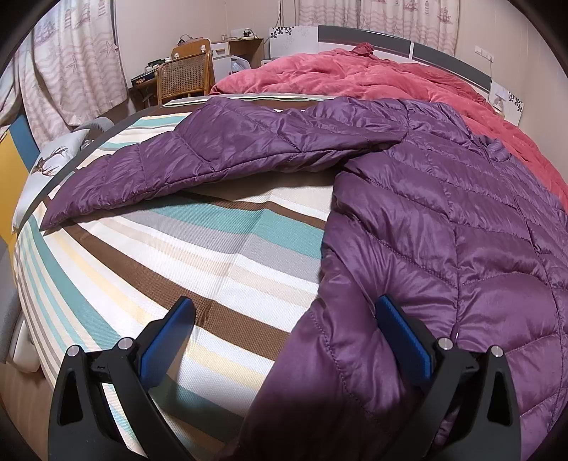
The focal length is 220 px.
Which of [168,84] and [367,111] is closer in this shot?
[367,111]

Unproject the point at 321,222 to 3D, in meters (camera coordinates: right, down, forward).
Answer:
(0.026, -0.010, 0.141)

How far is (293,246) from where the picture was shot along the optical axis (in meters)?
0.13

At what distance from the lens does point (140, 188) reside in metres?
0.16

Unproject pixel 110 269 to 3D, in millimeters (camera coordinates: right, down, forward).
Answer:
(-127, 23, 123)

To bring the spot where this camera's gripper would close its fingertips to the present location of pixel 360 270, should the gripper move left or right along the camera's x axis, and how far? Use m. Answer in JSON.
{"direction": "right", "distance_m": 0.041}

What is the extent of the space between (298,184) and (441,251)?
0.11 metres

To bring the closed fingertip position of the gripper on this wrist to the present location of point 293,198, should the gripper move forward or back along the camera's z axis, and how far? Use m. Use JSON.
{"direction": "forward", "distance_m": 0.026}

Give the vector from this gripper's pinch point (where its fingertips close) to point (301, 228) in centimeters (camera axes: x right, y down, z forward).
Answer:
(1.3, -4.1, 0.8)

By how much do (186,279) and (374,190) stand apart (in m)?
0.13

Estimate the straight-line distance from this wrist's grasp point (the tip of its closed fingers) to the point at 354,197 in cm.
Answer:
7.7

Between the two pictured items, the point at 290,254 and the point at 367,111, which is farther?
the point at 367,111

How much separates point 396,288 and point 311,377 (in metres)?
0.06

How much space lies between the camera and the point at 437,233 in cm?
10.8

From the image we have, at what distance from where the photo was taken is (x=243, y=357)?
0.09 m

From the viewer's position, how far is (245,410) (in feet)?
0.24

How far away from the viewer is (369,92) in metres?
0.41

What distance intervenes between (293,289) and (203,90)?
1.35 meters

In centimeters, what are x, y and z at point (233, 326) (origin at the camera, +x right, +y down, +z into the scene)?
(-2.4, 4.3, 10.0)

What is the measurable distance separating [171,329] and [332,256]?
8.6 centimetres

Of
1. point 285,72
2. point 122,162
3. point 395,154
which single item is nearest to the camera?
point 395,154

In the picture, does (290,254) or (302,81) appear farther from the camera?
(302,81)

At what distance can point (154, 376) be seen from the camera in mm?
58

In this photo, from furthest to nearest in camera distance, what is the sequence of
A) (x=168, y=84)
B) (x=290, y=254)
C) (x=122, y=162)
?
(x=168, y=84) → (x=122, y=162) → (x=290, y=254)

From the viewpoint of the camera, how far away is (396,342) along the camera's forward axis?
0.08m

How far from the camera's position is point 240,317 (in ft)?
0.34
